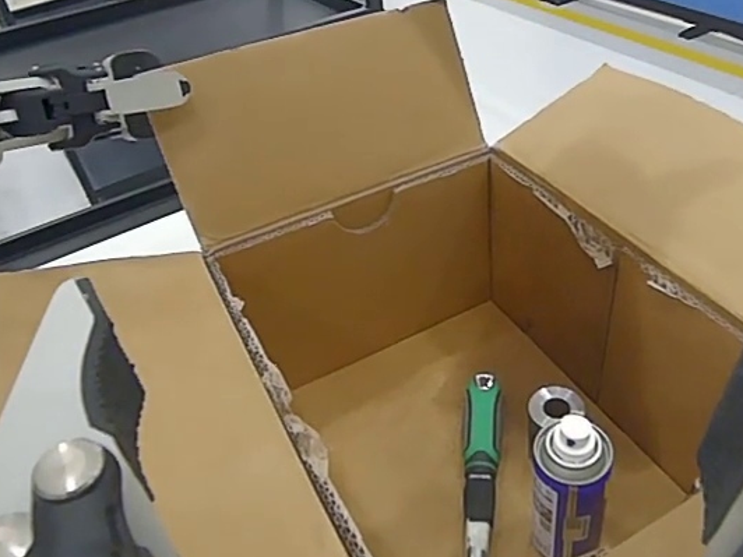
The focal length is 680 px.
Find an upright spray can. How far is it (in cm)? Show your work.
Position in the image: (567, 487)
Endpoints: (534, 489), (607, 487)
Size in pixels = √((607 - 534)² + (489 - 487)²) = 73 px
True size ≈ 3.9 cm
Depth = focal length × true size / size in pixels = 680 × 3.9 / 73 = 36.3 cm
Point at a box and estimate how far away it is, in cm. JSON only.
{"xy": [333, 127], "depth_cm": 47.7}
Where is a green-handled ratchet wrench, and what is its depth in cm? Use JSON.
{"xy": [475, 493], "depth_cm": 43.2}
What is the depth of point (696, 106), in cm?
47.5
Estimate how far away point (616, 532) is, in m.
0.427
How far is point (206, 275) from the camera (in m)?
0.417
